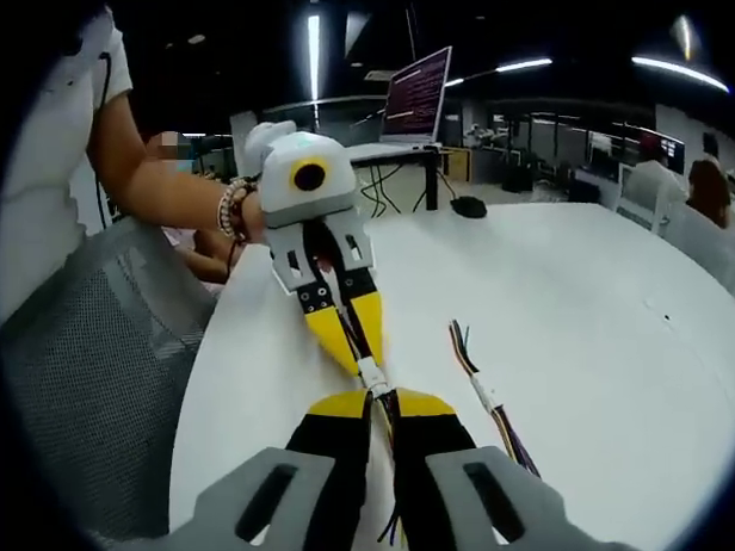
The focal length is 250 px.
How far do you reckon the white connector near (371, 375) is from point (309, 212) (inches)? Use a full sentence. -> Point (309, 212) lies at a distance from the white connector near (371, 375) of about 5.1 inches.
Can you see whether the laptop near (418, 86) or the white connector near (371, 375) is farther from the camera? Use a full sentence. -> In this photo, of the laptop near (418, 86) and the white connector near (371, 375), the more distant one is the laptop.
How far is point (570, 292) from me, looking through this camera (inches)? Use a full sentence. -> From where the picture was taken, point (570, 292) is about 9.7 inches away.
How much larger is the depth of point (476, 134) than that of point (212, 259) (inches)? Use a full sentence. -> Compared with point (212, 259), point (476, 134) is farther from the lens by 147.1 inches.
